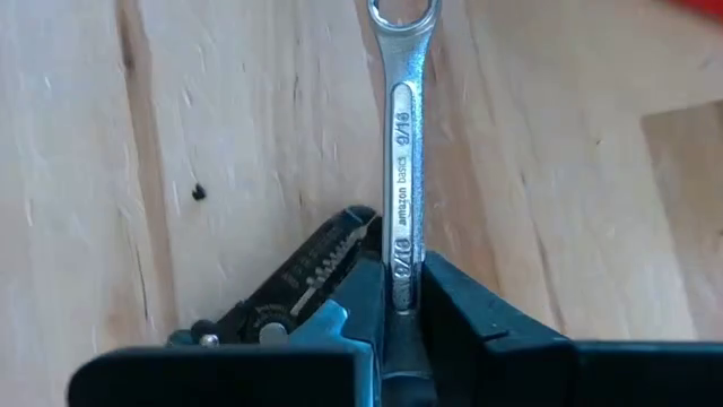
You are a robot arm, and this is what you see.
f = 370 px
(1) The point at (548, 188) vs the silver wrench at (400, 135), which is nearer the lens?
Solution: the silver wrench at (400, 135)
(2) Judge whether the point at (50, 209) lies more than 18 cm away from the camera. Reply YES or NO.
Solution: NO
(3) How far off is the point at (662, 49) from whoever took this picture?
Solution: 12.4 cm
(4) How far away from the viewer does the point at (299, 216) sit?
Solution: 12.6 cm
